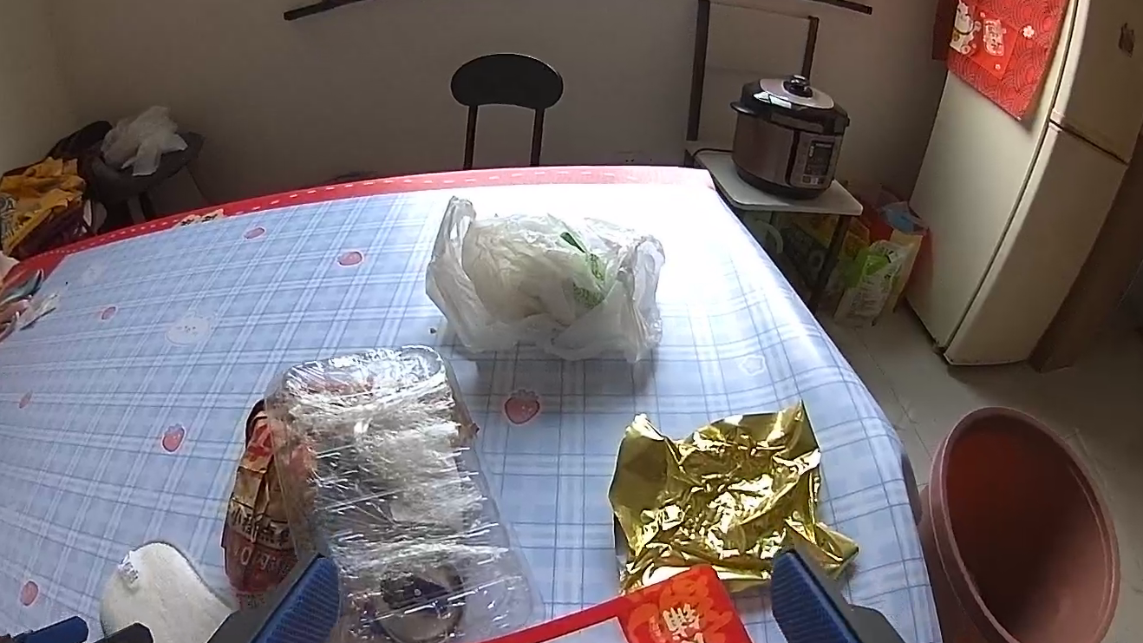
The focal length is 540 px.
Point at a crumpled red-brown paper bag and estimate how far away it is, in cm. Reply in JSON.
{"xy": [263, 508], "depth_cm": 24.9}
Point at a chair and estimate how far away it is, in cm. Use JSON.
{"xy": [506, 93], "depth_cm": 95.6}
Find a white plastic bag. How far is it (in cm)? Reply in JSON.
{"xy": [545, 283], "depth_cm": 36.6}
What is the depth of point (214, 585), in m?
0.290
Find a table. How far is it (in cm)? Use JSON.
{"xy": [120, 378], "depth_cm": 42.1}
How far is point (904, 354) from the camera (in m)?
1.400
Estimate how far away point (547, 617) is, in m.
0.280
